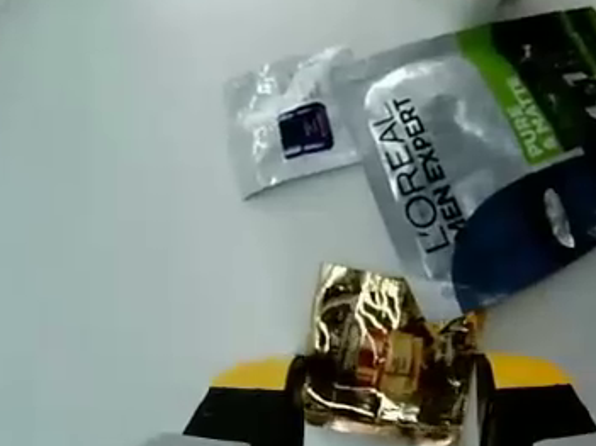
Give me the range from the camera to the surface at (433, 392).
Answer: Roughly 4.5 inches.
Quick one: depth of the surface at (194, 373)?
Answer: Roughly 5.5 inches.
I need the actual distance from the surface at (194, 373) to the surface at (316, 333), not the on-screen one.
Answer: Roughly 2.3 inches.
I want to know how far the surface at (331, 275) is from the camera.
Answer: Roughly 5.3 inches.
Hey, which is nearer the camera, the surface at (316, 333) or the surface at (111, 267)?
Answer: The surface at (316, 333).
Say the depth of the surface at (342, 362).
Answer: Roughly 4.9 inches.
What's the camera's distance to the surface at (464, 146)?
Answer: Roughly 5.1 inches.
